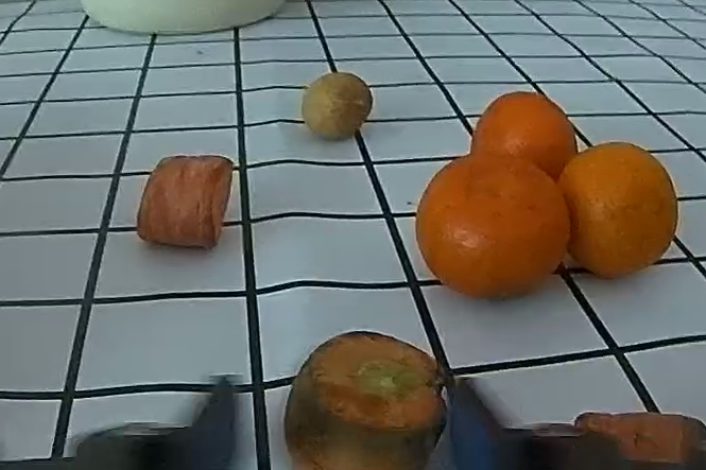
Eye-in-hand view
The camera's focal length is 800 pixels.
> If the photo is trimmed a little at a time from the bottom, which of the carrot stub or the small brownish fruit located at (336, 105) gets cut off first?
the carrot stub
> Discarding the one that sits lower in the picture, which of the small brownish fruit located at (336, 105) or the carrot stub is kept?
the small brownish fruit
